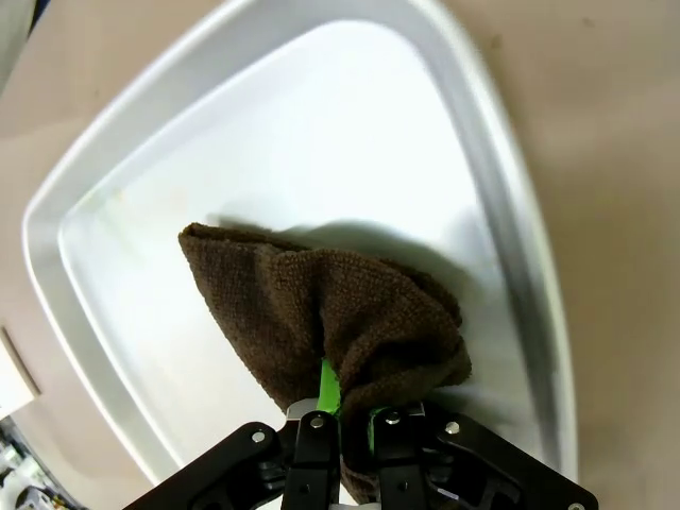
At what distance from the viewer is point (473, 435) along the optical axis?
0.088 m

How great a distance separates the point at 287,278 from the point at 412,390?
0.054 meters

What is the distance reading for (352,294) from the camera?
0.393ft

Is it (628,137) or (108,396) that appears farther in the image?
(108,396)

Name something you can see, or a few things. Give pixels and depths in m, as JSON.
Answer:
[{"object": "brown cloth", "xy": [320, 308], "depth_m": 0.128}, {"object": "silver tray", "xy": [320, 128], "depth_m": 0.133}, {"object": "table", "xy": [595, 159], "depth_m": 0.105}]

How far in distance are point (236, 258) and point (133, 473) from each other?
36.0cm

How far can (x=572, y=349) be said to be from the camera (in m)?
0.129

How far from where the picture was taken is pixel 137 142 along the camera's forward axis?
16.3cm

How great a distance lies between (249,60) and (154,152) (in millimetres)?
68

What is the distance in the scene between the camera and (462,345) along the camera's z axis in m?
0.121

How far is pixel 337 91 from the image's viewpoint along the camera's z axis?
126 mm

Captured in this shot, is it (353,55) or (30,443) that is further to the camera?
(30,443)

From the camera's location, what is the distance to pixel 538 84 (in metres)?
0.103

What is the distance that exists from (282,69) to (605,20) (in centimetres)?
11.6

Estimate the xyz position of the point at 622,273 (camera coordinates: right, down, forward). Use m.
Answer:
(0.101, 0.004, 0.113)

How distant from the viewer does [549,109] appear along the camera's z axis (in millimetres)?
105

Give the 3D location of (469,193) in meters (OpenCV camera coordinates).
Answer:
(0.043, -0.023, 0.123)

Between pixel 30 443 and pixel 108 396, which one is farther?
pixel 30 443
